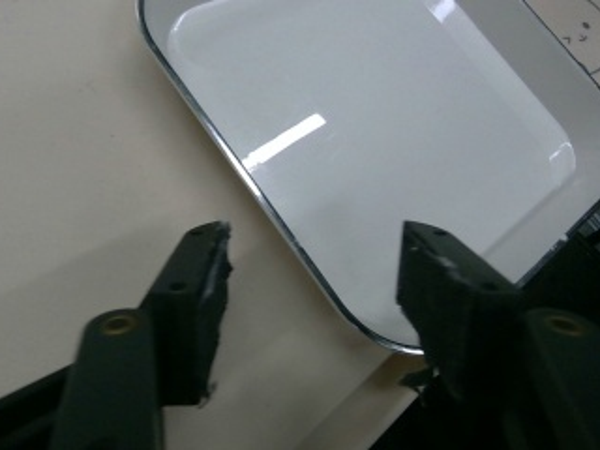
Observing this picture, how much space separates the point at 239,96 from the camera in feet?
0.487

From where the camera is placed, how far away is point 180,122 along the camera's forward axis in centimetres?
13.8

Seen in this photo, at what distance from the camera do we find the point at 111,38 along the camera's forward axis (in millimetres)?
140

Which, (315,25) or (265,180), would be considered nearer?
(265,180)

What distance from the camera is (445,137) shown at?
0.174 m

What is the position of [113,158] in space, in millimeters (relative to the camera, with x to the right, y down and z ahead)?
(-60, -21, 127)

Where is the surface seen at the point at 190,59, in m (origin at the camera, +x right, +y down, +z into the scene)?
(-0.040, -0.061, 0.147)

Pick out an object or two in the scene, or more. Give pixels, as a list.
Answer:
- tray (381, 149)

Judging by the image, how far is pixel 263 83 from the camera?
15.3cm

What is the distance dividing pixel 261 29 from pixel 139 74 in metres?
0.052

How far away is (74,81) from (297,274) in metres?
0.099

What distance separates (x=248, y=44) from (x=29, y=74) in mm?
77

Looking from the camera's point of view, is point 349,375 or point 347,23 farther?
point 347,23

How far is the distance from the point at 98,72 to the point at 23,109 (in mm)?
27

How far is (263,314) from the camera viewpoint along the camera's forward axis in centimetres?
13.2

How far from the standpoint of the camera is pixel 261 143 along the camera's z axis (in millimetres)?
146

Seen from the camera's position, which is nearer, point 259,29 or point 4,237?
point 4,237

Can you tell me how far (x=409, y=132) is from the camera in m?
0.168
